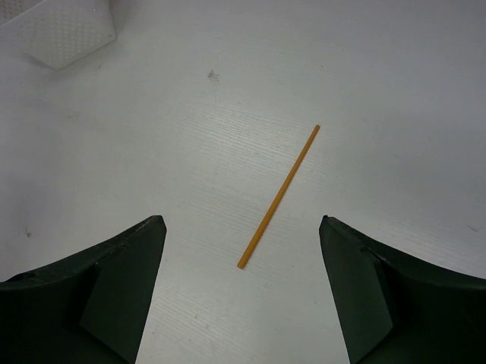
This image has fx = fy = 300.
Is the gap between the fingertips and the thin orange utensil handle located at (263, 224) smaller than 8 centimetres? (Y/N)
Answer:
N.
